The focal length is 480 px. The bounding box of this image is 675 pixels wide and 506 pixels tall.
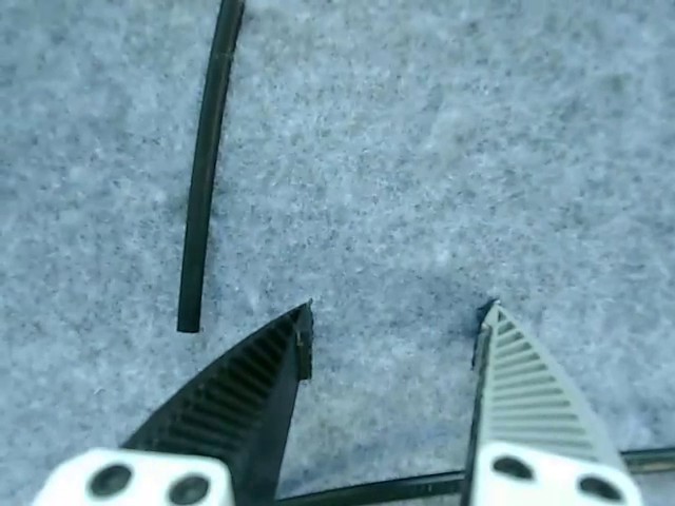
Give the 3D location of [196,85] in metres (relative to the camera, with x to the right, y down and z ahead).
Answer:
(-0.036, -0.043, 0.121)

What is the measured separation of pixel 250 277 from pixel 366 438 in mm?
55

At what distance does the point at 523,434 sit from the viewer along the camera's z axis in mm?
83

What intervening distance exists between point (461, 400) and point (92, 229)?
0.365 feet

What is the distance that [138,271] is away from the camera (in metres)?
0.133

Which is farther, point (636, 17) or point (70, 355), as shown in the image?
point (70, 355)

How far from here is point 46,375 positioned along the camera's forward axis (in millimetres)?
143

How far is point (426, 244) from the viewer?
12.3cm

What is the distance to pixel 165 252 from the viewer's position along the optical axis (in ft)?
0.429

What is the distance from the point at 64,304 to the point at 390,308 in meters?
0.093

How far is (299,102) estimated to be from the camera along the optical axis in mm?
120

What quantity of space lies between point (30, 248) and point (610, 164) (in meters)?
0.155

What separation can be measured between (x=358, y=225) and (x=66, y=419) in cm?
10.6

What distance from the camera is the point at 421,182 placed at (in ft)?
0.393

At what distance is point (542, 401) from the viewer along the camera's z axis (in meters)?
0.090

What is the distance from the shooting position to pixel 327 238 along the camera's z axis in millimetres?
125

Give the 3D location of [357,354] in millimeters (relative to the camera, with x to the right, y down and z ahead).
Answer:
(5, 27, 130)

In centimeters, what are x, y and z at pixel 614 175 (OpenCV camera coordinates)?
(6.6, -1.9, 11.4)

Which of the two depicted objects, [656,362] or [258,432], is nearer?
[258,432]
